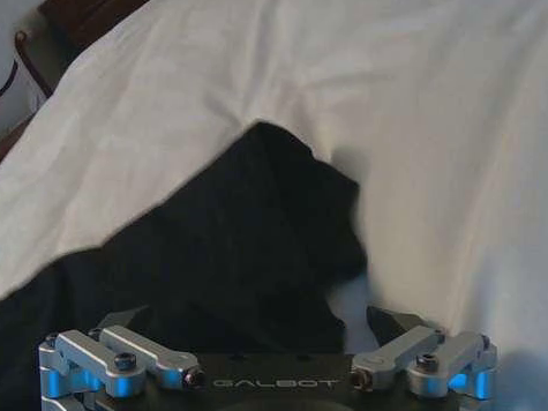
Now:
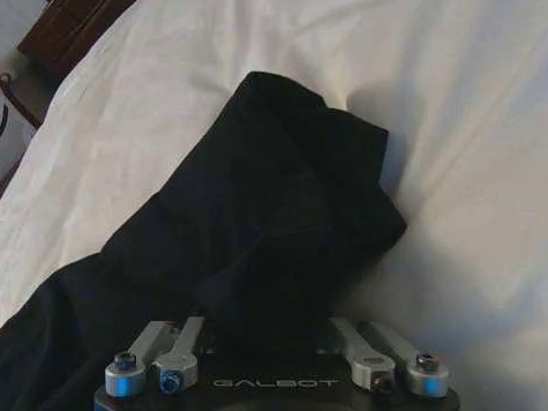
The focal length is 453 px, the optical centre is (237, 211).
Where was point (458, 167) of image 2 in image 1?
[398, 250]
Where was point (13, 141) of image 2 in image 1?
[18, 100]
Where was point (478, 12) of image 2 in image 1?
[444, 120]
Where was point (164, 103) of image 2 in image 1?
[177, 114]
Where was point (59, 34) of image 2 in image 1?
[82, 2]
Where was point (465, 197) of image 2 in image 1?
[397, 275]
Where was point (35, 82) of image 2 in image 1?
[49, 45]
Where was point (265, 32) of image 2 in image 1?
[279, 73]
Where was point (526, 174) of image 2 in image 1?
[440, 269]
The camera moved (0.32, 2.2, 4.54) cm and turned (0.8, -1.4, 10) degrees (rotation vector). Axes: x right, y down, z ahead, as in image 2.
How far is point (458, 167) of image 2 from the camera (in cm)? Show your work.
Same point in image 1: (398, 250)
Lens distortion: small
With the camera's turn undone = (398, 250) rotated by (-0.8, 1.4, -10) degrees = (416, 227)
Parallax in y = 227 - 167 = 60 px
Pixels from centre = 227 - 211 = 16 px
Depth = (focal length × move down - pixels from centre × move ahead) / parallax = (453 × 2.2 - 16 × 4.54) / 60 = (996.6 - 72.64) / 60 = 923.96 / 60 = 15.4 cm
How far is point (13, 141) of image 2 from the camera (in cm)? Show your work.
Same point in image 1: (18, 100)
Lens distortion: small
With the camera's turn undone = (18, 100) rotated by (-0.8, 1.4, -10) degrees = (17, 146)
Parallax in y = 146 - 141 = 5 px, too small to triangulate
Estimated depth ≈ 347.1 cm
